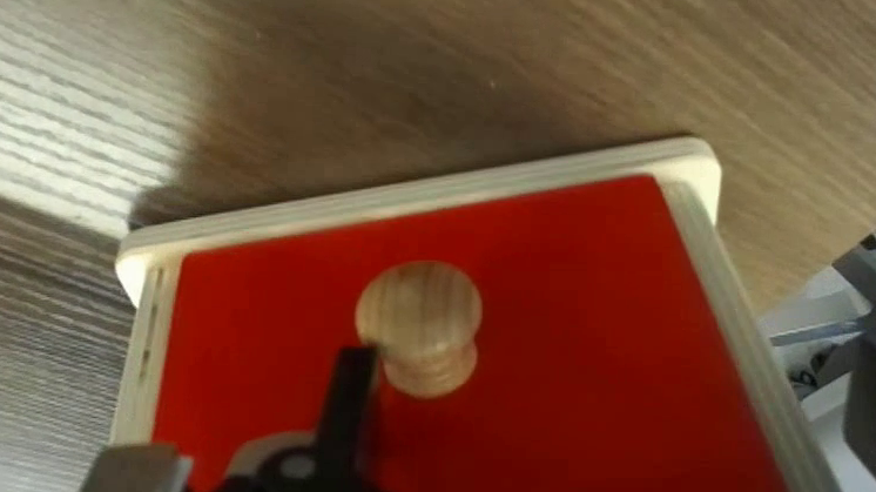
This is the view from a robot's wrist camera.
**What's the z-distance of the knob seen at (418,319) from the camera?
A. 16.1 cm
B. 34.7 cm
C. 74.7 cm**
A

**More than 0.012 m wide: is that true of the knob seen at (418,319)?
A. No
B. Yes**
B

